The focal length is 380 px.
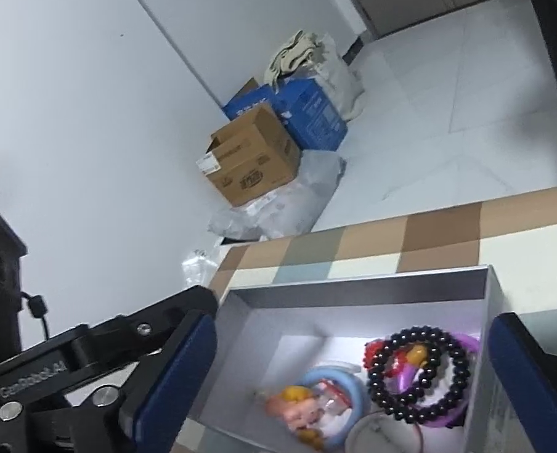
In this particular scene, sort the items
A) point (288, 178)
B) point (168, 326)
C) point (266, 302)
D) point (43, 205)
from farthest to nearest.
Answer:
point (288, 178) > point (43, 205) > point (266, 302) > point (168, 326)

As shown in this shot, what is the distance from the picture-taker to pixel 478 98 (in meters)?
1.100

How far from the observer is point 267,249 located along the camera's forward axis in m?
0.394

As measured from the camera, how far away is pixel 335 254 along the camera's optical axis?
1.057 ft

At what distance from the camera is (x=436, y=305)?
0.583ft

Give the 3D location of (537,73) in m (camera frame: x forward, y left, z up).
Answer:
(0.986, -0.853, 0.526)

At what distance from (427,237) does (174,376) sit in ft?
0.746

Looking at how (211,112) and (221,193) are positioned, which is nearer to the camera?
(221,193)

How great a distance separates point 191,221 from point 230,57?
709 millimetres

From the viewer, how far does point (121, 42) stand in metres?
1.092

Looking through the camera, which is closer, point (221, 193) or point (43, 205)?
point (43, 205)

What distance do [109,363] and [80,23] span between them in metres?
1.242

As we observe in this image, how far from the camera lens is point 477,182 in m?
0.855

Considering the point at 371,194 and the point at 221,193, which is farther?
the point at 221,193

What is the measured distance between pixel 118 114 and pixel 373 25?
6.116 feet

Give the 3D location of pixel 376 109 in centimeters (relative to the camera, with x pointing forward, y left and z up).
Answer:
(149.5, -40.0, 49.0)

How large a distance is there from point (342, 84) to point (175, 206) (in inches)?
33.52

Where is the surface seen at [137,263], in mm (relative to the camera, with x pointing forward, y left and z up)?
(1095, 433, -112)

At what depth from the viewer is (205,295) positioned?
17.3 centimetres

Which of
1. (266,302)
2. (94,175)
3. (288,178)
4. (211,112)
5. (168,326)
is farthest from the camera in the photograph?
(211,112)

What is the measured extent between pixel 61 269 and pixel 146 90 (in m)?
0.630

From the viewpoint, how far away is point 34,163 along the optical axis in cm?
88.8

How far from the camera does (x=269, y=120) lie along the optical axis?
46.49 inches
